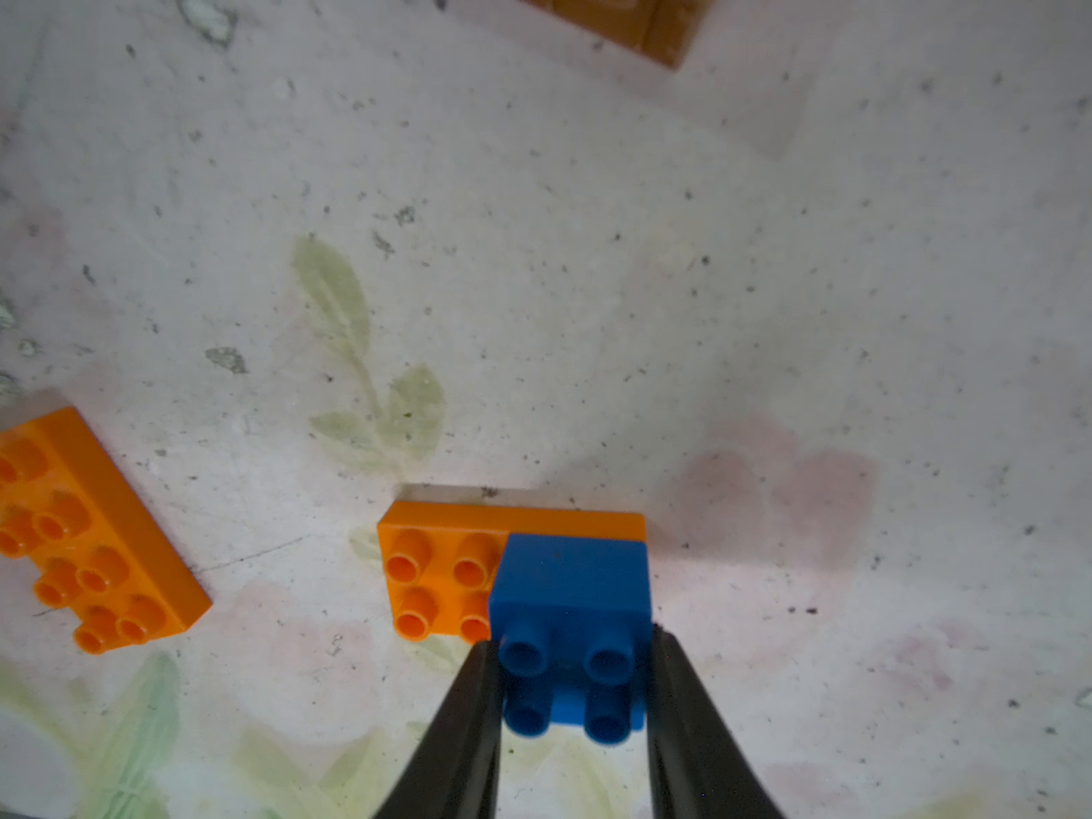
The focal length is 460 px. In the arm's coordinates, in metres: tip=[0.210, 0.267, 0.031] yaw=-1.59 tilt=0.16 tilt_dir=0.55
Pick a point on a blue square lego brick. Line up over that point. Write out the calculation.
Blue square lego brick: at (572, 602)
Where the gripper would land: (570, 662)
Gap right in the picture ≈ 0.001 m
Gap up in the picture ≈ 0.018 m
Picture right, in the arm's axes = (cos(yaw), sin(yaw)) = (cos(-1.59), sin(-1.59)) = (-0.019, -1.000)
Picture up, in the arm's axes = (-sin(yaw), cos(yaw)) = (1.000, -0.019)
Move = gap right * picture right + gap up * picture up = 0.001 * (-0.019, -1.000) + 0.018 * (1.000, -0.019) = (0.018, -0.001) m
Goal = tip + move = (0.210, 0.267) + (0.018, -0.001) = (0.228, 0.266) m
Distance to move = sqrt(0.018^2 + (-0.001)^2) = 0.018 m
Lined up before the move (within 0.02 m)? 0.018 < 0.02, so yes
